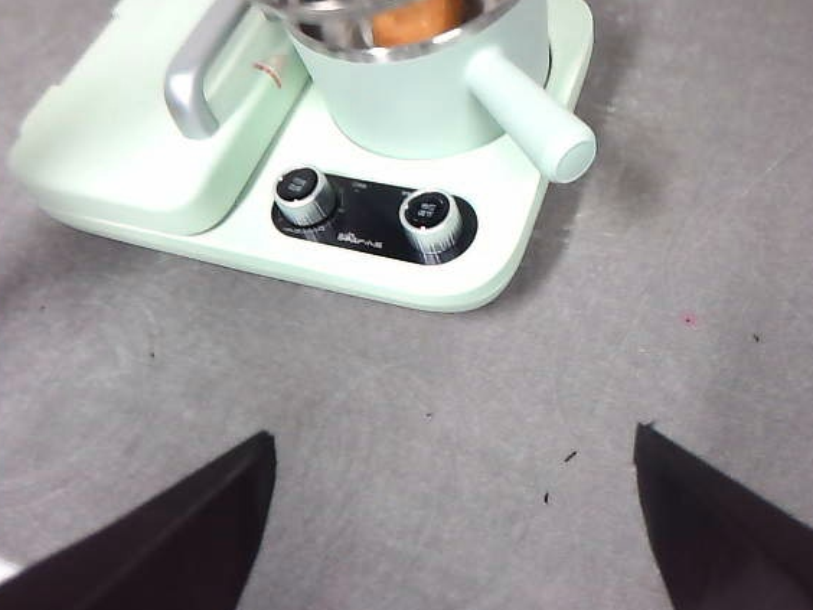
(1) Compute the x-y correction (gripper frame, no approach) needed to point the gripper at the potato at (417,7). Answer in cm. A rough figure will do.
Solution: 2 cm to the left, 9 cm up.
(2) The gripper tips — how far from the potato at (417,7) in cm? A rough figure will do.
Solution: Approx. 31 cm.
